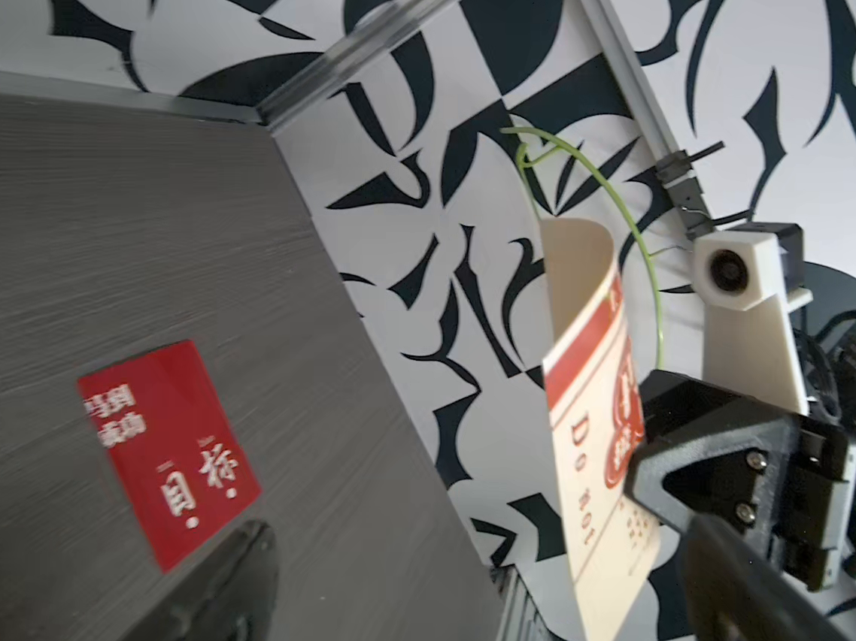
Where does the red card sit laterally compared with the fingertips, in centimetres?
Left 24.1 cm.
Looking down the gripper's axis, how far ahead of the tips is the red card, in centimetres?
23.4 cm.
